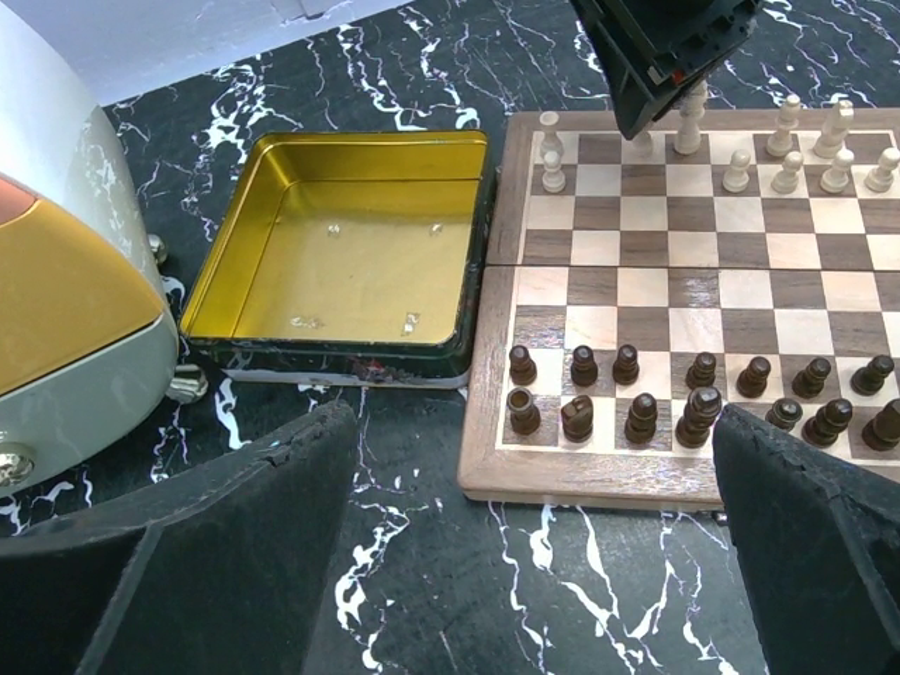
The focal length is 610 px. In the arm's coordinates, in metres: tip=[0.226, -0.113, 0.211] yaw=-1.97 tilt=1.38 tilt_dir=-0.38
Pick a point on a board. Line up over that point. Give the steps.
Board: at (667, 266)
Going straight down, the gripper lands at: (564, 559)
Error right in the image: about 0.067 m
Error up in the image: about 0.170 m
Image right, in the arm's axes = (cos(yaw), sin(yaw)) = (cos(-1.97), sin(-1.97)) = (-0.389, -0.921)
Image up, in the arm's axes = (-sin(yaw), cos(yaw)) = (0.921, -0.389)
Move = error right * image right + error up * image up = 0.067 * (-0.389, -0.921) + 0.170 * (0.921, -0.389) = (0.131, -0.128) m
New position = tip + move = (0.226, -0.113) + (0.131, -0.128) = (0.357, -0.241) m
Length of the move = sqrt(0.131^2 + (-0.128)^2) = 0.183 m
Lined up already (within 0.02 m)? 0.183 >= 0.02, so no
